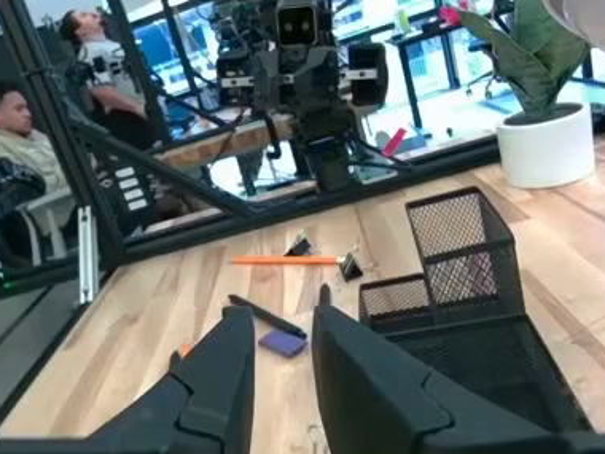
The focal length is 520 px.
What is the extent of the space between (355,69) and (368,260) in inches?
8.04

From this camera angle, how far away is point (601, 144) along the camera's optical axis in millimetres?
687

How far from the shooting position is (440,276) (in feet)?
1.321

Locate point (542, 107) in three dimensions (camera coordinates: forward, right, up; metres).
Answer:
(0.616, 0.264, 0.132)

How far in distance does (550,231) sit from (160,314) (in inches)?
16.14

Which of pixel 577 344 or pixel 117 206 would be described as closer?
pixel 577 344

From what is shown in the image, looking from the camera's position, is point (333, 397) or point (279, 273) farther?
point (279, 273)

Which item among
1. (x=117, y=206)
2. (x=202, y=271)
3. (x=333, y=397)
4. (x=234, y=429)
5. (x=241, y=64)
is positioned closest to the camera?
(x=234, y=429)

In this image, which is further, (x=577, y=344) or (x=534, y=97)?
(x=534, y=97)

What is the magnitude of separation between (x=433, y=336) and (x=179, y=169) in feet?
1.686

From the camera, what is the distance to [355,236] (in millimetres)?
631

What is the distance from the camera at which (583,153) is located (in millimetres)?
604

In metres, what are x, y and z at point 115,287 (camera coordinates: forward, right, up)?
(0.696, -0.260, -0.084)

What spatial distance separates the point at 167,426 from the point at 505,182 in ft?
2.158

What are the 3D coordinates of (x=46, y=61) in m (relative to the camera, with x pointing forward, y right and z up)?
(0.682, -0.349, 0.227)

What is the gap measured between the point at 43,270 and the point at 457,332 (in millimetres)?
713

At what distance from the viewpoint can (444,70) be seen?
11.821 feet

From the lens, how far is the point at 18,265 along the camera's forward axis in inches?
32.59

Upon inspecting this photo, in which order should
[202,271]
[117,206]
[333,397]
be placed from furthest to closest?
1. [117,206]
2. [202,271]
3. [333,397]

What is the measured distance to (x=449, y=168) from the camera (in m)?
0.739

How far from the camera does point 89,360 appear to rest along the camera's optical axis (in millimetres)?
517

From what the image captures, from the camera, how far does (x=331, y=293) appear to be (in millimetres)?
516

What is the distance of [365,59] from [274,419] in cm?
38.3
